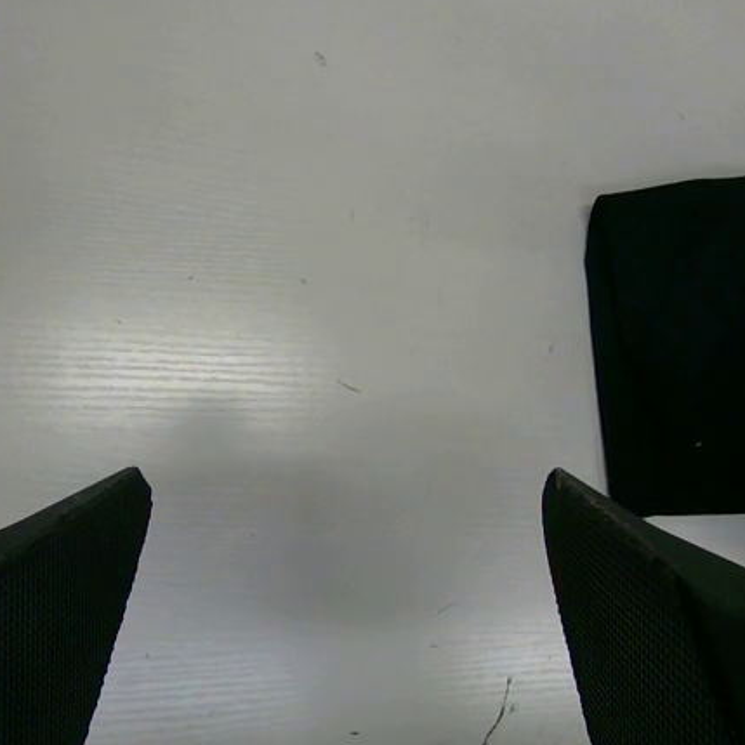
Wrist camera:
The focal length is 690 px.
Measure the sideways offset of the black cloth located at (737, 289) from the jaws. right by 22.1 cm
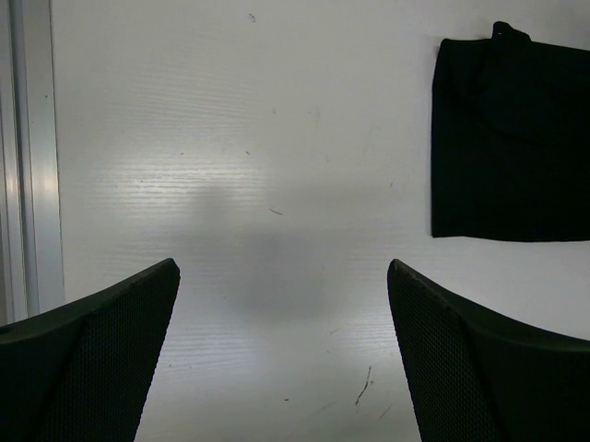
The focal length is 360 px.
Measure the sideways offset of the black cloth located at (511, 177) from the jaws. right by 22.9 cm
